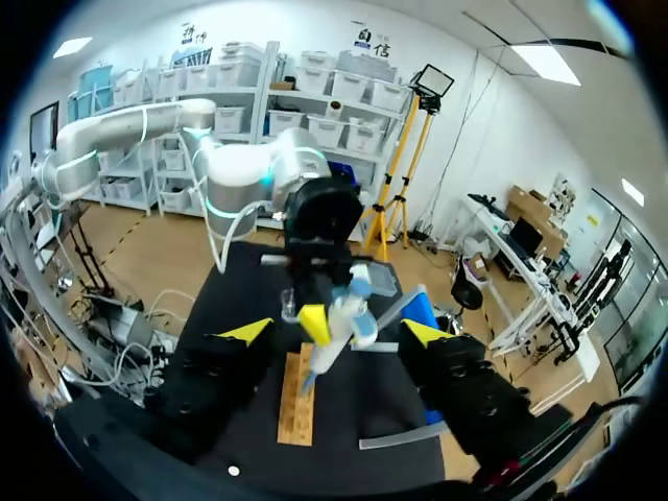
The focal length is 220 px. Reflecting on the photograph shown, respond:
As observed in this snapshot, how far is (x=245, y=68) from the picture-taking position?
50.10 inches

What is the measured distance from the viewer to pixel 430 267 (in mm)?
2351

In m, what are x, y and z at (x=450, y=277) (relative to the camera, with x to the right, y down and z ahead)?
(1.286, 0.386, 2.282)

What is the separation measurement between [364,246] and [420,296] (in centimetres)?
186.4

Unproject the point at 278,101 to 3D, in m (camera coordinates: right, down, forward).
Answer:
(-0.579, -1.363, 1.749)

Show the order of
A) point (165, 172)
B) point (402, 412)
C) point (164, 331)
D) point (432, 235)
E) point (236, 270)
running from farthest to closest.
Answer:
1. point (432, 235)
2. point (165, 172)
3. point (164, 331)
4. point (236, 270)
5. point (402, 412)

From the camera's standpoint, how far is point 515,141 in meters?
2.032

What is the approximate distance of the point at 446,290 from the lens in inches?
82.27

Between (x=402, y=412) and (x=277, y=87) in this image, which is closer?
(x=402, y=412)

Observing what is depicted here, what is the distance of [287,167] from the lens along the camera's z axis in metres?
0.297

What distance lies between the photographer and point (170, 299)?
125.3 centimetres

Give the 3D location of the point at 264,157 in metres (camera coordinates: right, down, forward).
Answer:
(-0.121, -0.142, 0.329)

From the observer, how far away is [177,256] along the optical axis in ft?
5.235

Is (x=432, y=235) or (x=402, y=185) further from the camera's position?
(x=432, y=235)

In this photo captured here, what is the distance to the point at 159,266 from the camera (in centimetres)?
143.7

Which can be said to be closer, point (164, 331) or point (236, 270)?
point (236, 270)

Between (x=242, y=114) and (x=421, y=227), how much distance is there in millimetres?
2461

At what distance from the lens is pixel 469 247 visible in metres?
2.473

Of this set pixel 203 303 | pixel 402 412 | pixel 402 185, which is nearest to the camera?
pixel 402 412

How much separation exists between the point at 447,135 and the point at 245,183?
2.517m

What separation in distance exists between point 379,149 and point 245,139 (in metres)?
1.306

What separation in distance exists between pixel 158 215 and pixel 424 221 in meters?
3.347

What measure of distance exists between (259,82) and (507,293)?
354.3cm
